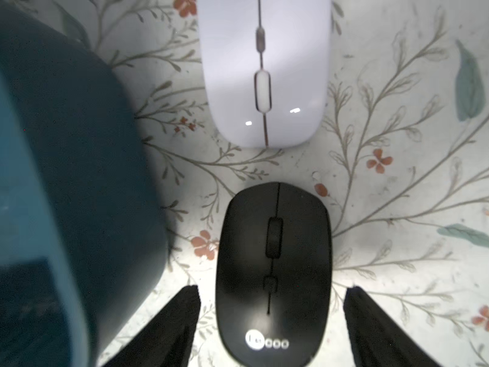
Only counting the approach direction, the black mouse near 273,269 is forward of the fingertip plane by 0.008 m.
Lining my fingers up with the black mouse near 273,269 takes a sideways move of 0.001 m to the left.
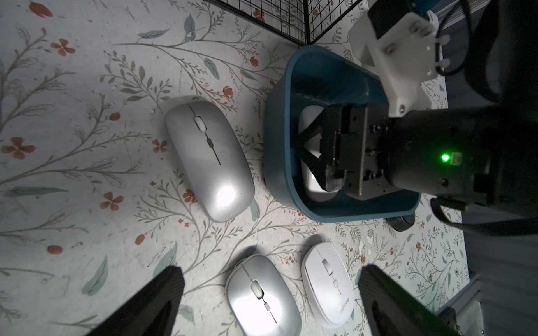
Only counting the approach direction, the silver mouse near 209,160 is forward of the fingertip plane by 0.089 m.
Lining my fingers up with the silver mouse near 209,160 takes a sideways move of 0.052 m to the left.
